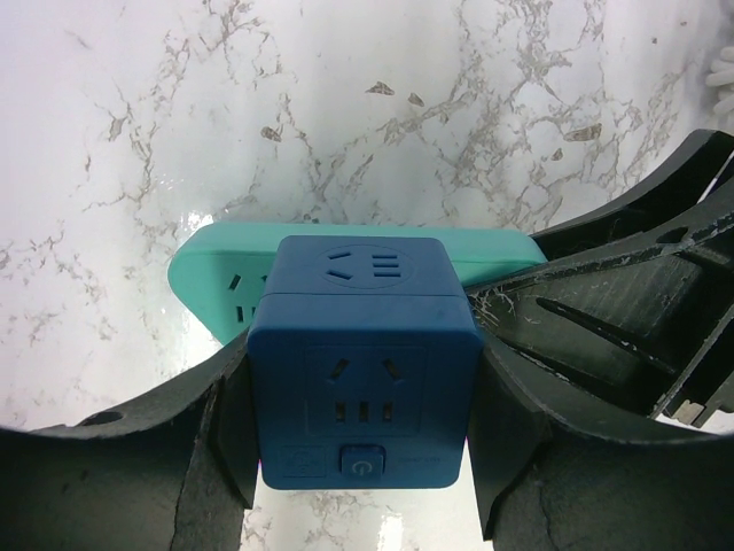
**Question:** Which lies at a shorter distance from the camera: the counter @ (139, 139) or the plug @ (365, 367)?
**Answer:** the plug

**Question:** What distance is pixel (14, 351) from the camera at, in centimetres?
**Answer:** 21.8 centimetres

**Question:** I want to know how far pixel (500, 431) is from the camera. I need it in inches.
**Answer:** 4.1 inches

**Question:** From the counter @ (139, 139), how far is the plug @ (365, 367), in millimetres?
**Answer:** 176 millimetres

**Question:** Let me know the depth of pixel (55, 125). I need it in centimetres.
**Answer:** 20.7 centimetres

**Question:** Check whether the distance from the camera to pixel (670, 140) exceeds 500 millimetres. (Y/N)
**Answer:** N

